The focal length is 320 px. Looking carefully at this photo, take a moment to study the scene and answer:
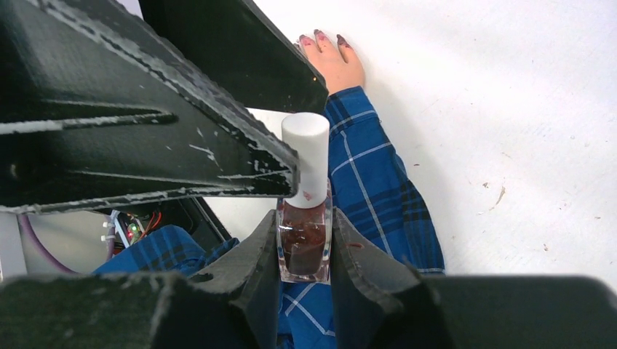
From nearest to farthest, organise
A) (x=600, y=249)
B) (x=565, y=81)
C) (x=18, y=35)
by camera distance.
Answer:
(x=18, y=35)
(x=600, y=249)
(x=565, y=81)

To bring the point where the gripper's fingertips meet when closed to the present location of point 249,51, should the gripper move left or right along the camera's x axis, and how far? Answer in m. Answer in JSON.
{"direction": "left", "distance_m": 0.022}

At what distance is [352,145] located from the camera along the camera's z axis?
0.315 meters

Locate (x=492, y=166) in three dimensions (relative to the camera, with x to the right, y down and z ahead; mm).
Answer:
(180, -10, 305)

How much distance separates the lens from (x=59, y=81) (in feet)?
0.232

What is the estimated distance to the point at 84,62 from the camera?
0.067m

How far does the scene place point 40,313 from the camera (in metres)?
0.031

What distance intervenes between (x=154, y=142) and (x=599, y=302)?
0.085 metres

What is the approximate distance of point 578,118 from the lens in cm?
29.1

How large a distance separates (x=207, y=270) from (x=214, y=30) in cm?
8.9

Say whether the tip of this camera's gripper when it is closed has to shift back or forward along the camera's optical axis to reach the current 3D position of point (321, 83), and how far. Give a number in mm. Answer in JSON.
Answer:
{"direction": "back", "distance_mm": 24}

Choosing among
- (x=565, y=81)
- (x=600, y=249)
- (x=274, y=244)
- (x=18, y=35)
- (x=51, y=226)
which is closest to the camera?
(x=18, y=35)

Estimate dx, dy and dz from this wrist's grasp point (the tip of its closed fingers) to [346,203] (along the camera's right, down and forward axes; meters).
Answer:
(0.038, 0.007, 0.155)

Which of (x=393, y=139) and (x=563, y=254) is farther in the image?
(x=393, y=139)

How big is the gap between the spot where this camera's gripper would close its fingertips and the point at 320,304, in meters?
0.137

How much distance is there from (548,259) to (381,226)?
14.0 cm

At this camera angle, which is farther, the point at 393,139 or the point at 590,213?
the point at 393,139

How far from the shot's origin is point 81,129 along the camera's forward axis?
77mm

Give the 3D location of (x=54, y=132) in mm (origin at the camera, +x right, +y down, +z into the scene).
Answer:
(-65, -11, 79)

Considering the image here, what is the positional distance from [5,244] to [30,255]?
4.5 centimetres

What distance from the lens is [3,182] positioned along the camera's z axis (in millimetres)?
79

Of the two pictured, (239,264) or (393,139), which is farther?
(393,139)

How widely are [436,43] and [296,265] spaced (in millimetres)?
368

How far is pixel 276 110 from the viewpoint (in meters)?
0.135

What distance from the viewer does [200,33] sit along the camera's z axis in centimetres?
11.9

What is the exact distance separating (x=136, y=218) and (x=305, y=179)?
44.3cm

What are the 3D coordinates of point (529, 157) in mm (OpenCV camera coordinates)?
(209, -19, 295)
